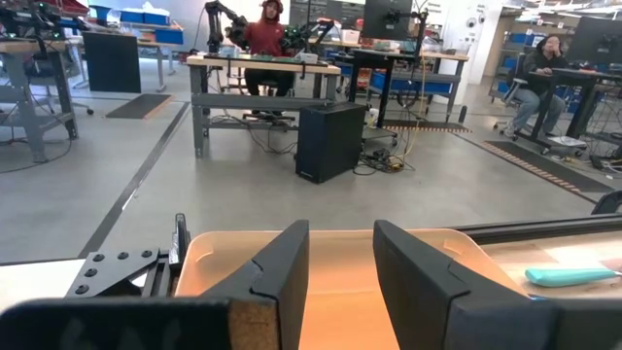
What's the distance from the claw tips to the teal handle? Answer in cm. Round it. Looks like 37 centimetres.
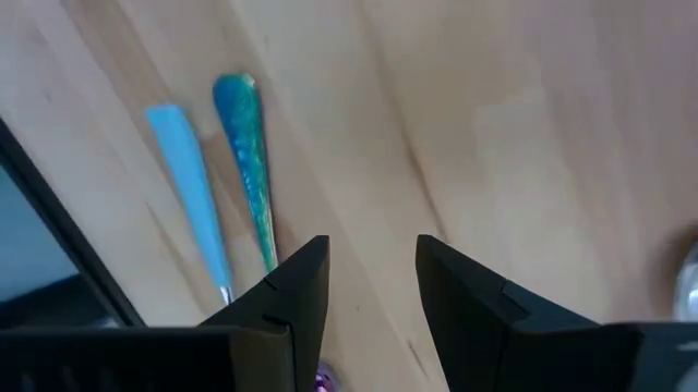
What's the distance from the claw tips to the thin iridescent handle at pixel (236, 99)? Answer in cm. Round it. Looks like 9 centimetres.
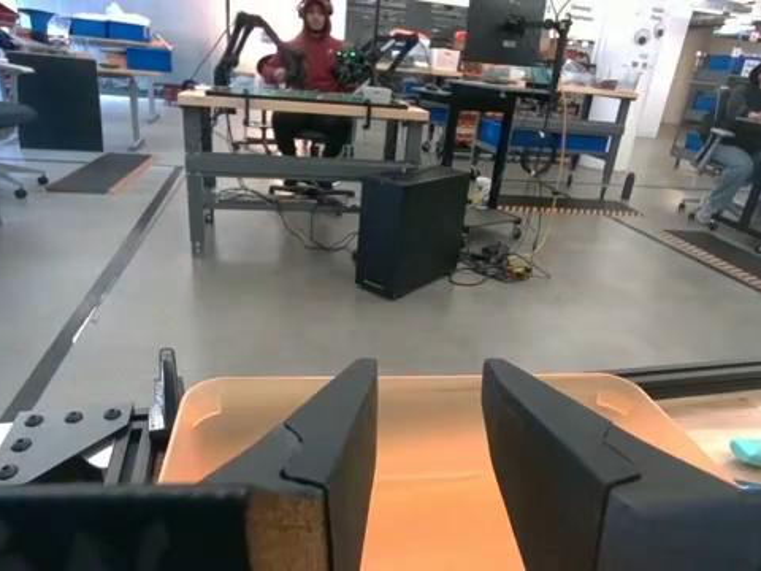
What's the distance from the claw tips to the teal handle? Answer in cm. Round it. Looks like 34 centimetres.
